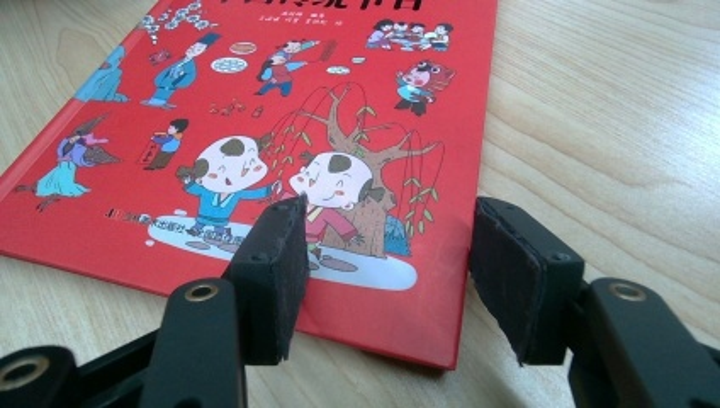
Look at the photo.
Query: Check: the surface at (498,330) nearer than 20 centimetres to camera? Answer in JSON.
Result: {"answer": true}
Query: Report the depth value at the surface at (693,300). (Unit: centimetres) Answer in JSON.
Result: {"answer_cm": 10.3}
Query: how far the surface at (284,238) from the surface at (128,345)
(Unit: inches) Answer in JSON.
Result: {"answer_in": 1.2}
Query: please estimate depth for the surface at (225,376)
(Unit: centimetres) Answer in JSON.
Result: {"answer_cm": 4.7}
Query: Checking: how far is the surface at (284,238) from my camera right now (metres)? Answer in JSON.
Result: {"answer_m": 0.074}
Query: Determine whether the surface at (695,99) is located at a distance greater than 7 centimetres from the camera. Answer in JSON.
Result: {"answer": true}
